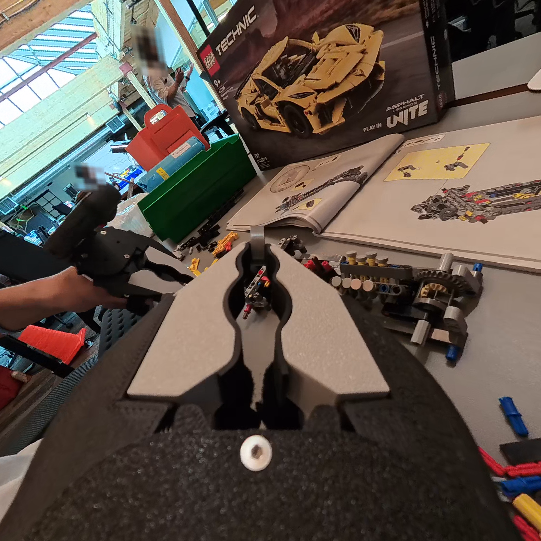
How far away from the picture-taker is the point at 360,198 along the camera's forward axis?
326 mm

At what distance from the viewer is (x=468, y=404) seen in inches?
5.52

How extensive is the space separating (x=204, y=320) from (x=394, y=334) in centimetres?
15.3

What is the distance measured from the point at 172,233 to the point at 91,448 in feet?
1.91

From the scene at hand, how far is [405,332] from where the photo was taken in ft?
0.58

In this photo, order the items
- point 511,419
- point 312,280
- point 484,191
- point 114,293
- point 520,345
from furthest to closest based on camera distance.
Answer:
point 114,293 > point 484,191 > point 520,345 > point 511,419 > point 312,280

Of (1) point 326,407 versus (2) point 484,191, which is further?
(2) point 484,191

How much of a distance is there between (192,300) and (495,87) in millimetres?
476

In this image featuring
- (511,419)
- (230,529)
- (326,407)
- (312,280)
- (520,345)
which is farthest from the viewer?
(520,345)

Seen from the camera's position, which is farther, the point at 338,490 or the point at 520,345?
the point at 520,345

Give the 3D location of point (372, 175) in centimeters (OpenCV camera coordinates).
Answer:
(13.2, -12.4, 34.8)

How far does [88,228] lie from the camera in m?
0.25

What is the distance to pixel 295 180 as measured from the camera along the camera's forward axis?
49.0cm

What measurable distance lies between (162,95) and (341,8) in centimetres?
233.2

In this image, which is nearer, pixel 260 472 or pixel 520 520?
pixel 260 472

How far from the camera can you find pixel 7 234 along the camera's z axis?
4.287ft

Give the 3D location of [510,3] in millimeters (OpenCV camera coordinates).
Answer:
(1172, -1309, 1338)

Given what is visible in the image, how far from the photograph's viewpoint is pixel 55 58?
4839mm

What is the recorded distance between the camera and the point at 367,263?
0.20m

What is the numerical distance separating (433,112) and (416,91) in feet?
0.12

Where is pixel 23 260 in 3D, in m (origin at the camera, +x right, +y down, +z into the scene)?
(-1.174, -0.049, 1.200)

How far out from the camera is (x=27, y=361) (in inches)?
112.90

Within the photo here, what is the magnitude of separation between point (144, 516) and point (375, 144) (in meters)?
0.44
